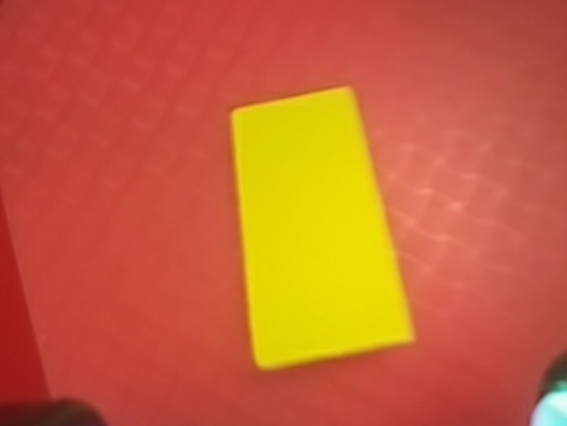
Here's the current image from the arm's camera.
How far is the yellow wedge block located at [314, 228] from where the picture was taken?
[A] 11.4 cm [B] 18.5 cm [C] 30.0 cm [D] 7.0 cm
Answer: A
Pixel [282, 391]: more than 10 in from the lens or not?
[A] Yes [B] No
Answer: B
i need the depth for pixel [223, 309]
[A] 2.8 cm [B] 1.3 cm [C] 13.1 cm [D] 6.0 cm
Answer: C
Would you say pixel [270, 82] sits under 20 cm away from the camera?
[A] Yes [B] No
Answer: A
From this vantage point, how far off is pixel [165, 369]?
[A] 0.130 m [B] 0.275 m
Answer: A
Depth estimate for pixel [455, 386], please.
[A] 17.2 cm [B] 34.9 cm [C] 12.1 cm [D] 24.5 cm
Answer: C
